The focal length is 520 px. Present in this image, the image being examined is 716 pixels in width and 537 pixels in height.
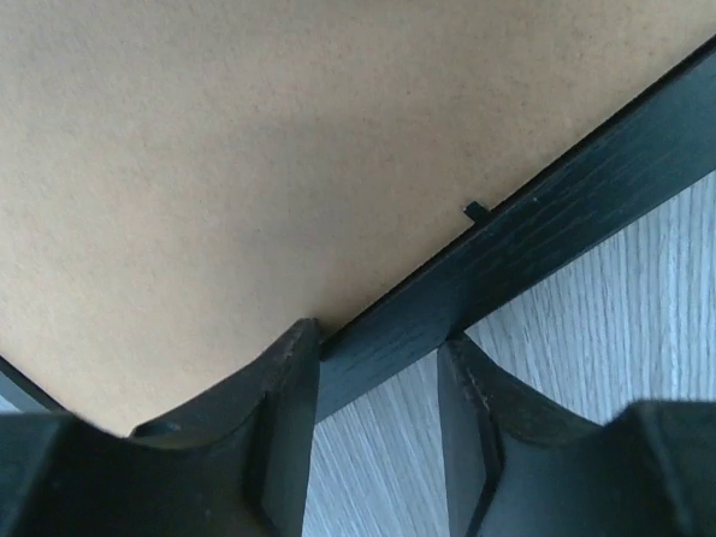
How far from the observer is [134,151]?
14.7 centimetres

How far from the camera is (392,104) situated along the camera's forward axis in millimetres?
121

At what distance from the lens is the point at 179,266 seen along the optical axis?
0.165 m

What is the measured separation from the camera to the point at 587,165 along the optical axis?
0.367 ft

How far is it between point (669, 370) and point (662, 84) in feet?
0.256

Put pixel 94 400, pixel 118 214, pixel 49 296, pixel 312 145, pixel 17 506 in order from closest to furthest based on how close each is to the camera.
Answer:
1. pixel 17 506
2. pixel 312 145
3. pixel 118 214
4. pixel 49 296
5. pixel 94 400

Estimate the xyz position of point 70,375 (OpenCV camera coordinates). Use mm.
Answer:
(-114, 42, 211)

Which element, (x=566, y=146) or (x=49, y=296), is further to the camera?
(x=49, y=296)

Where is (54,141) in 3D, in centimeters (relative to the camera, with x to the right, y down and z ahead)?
(-8.8, -3.7, 15.4)

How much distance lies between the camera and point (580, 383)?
0.487ft

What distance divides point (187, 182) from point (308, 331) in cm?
5.4

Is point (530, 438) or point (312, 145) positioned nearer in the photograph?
point (530, 438)

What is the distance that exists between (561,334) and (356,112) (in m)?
0.082

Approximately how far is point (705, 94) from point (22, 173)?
0.184 metres

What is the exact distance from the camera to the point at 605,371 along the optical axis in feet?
0.470

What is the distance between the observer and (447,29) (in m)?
0.109

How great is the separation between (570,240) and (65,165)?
0.473 feet

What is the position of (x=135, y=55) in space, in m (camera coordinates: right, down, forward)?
(-0.055, -0.053, 0.131)

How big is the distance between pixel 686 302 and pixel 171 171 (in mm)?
140

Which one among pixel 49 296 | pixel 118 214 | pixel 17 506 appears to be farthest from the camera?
pixel 49 296

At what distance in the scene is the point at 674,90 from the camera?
0.100 m

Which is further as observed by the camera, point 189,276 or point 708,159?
point 189,276

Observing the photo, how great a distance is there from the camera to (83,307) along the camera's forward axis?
0.616ft
